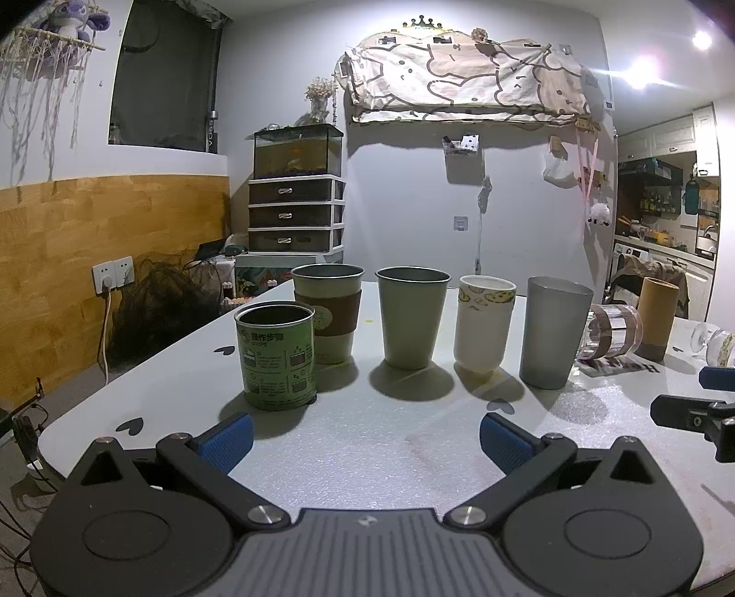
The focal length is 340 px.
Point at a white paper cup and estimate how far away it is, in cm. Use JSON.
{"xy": [486, 299], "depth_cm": 33.4}
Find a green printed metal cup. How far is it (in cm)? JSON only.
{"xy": [274, 332], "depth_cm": 27.8}
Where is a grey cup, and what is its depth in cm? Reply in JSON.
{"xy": [557, 305], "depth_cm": 30.4}
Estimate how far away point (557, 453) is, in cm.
7.7
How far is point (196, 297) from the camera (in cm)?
90.8
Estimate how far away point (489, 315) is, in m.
0.340
